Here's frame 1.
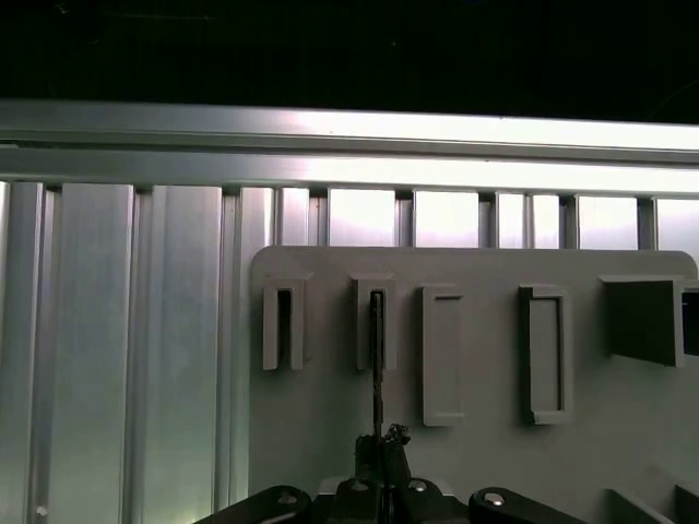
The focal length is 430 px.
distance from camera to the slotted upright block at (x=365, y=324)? 7.3 inches
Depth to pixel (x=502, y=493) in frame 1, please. 4.3 inches
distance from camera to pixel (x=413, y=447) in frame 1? 7.5 inches
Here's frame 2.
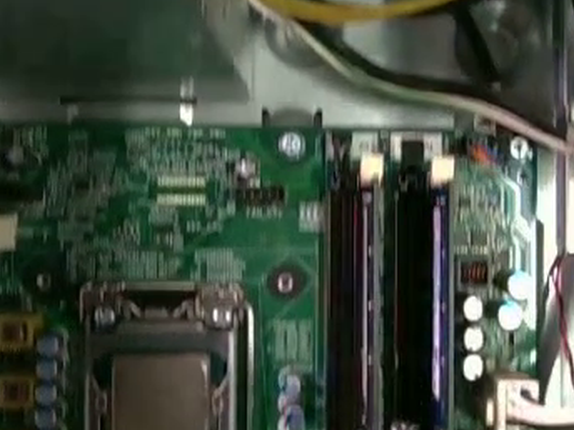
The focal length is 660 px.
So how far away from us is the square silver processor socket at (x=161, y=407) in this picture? 8.1 inches
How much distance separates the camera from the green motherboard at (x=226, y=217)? 8.3 inches
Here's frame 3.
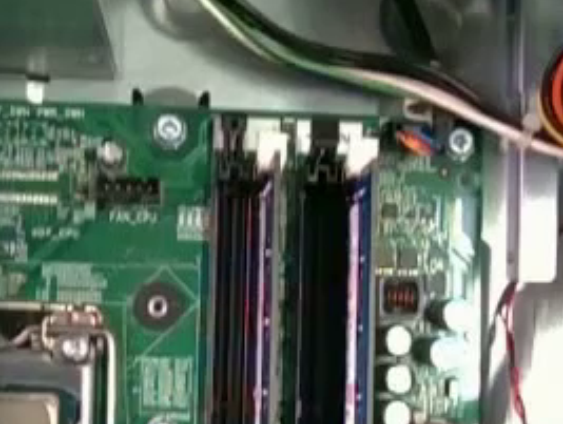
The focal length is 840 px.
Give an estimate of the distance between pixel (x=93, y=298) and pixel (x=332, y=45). 3.6 inches
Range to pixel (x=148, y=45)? 8.8 inches
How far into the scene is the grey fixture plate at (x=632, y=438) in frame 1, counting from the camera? 7.7 inches
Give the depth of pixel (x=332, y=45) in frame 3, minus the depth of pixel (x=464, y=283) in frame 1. 1.4 inches
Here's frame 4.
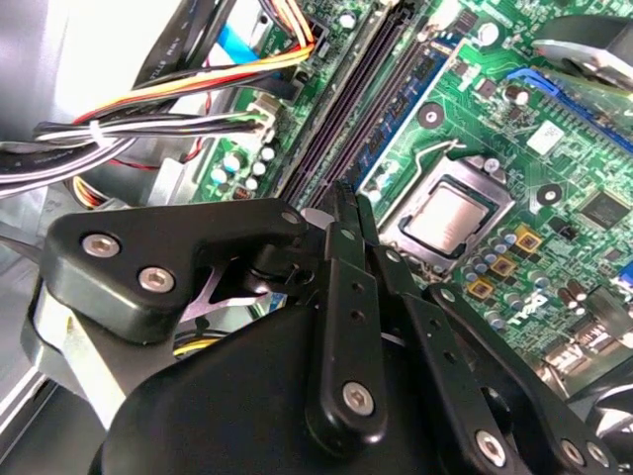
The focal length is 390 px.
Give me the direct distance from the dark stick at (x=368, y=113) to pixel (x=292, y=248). 3.6 inches
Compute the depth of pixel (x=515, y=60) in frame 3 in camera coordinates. 9.1 inches
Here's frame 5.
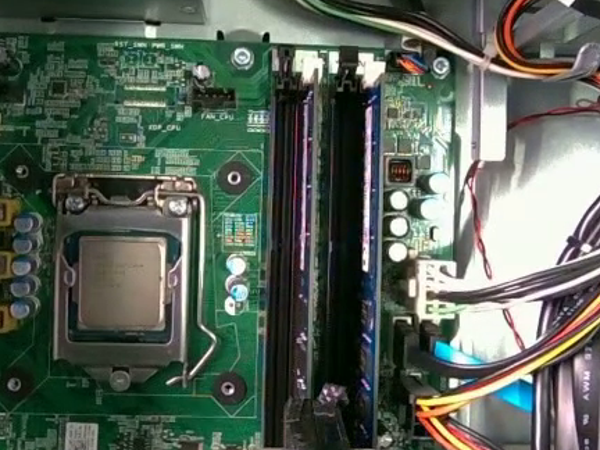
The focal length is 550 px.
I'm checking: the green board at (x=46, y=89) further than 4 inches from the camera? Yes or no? Yes
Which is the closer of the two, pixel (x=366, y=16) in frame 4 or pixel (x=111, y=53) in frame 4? Pixel (x=366, y=16) in frame 4
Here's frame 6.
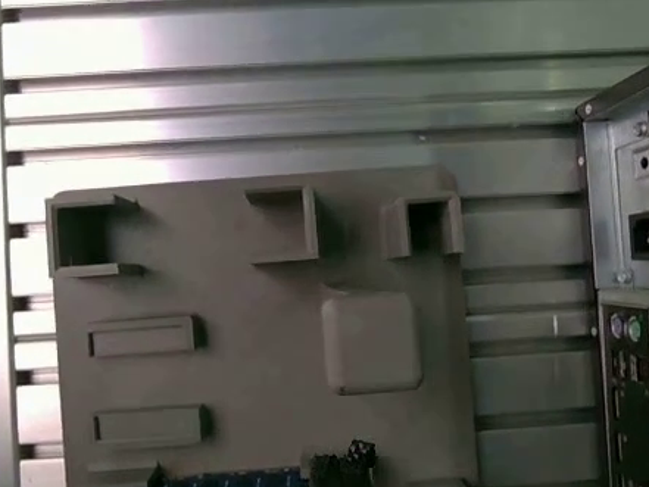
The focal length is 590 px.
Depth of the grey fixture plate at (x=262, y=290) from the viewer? 12.1 inches
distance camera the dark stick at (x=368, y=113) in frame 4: 7.0 inches
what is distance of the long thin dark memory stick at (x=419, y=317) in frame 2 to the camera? 7.8 inches
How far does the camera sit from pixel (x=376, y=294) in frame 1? 7.1 inches
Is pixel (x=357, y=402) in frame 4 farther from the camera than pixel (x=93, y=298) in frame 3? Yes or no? No
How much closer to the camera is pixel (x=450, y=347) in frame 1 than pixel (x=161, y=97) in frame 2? 1.1 inches
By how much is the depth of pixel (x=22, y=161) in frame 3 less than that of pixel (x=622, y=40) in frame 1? 32.5 inches
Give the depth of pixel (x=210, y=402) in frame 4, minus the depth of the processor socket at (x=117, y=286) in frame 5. -5.0 inches
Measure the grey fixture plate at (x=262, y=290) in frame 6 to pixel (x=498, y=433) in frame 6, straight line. 5.9 inches
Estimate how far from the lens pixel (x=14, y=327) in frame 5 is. 7.5 inches
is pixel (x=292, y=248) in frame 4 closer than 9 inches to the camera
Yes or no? Yes
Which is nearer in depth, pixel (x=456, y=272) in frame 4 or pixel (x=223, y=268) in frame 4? Pixel (x=223, y=268) in frame 4
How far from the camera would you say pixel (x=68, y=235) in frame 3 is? 8.0 inches
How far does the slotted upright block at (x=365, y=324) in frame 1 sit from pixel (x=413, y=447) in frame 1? 2.3 inches
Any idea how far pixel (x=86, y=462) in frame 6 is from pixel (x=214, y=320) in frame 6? 4.0 inches
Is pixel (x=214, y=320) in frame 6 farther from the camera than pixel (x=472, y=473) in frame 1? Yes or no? Yes
